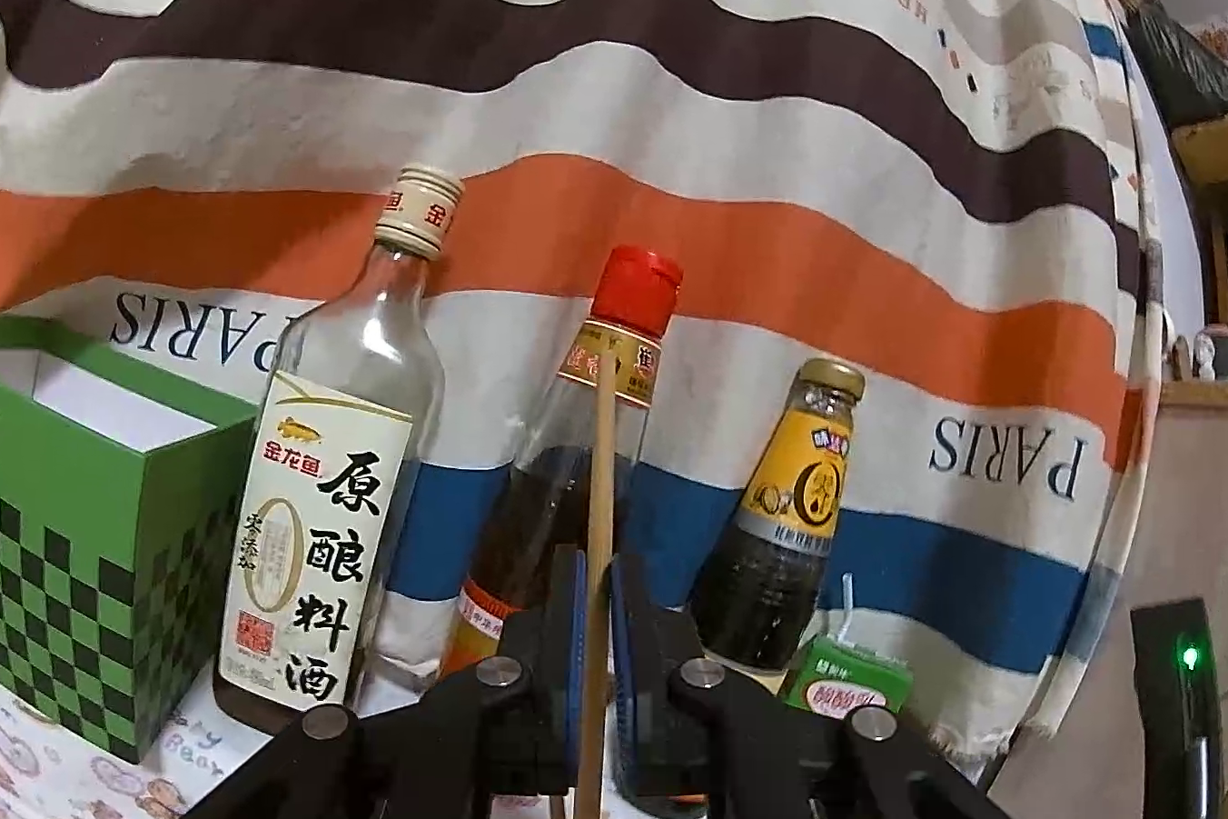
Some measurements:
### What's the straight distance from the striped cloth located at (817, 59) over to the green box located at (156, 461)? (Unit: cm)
Close to 34.8cm.

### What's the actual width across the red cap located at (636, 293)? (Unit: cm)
Approximately 3.3cm.

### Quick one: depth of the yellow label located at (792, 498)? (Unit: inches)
Close to 9.4in.

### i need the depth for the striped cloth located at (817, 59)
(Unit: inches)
I'd estimate 9.5in.

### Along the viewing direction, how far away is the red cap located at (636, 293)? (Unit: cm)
Estimated at 23.0cm.

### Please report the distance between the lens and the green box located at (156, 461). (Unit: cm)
Roughly 13.2cm from the viewpoint.

